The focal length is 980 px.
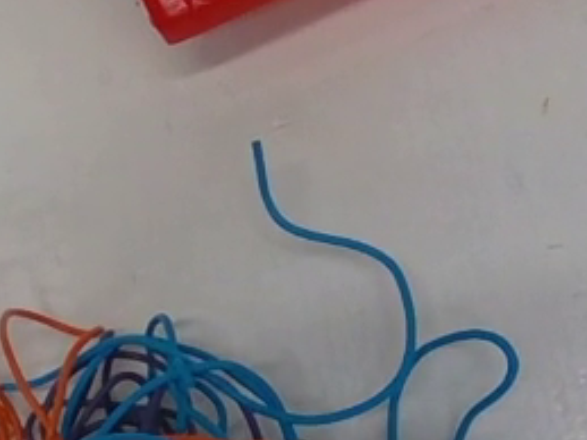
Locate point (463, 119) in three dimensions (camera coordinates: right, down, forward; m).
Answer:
(0.035, -0.021, 0.231)

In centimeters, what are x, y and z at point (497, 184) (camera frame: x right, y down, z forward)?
(4.2, -0.7, 22.6)

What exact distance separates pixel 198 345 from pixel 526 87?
91 mm

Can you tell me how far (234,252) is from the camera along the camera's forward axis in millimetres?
233

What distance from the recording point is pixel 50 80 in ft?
0.832

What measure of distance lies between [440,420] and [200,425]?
0.051m

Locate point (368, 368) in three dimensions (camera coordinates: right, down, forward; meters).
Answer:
(0.016, 0.033, 0.221)

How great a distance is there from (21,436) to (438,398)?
0.098 meters

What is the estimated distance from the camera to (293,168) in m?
0.236

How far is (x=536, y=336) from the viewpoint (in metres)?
0.217

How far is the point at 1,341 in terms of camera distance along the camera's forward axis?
237 millimetres

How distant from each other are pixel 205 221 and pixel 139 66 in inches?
1.75

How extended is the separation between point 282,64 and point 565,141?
6.5 cm

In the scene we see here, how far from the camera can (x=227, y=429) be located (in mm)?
214

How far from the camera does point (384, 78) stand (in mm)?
237

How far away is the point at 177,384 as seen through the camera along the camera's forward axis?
20.3cm

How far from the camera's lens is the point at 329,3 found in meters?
0.244
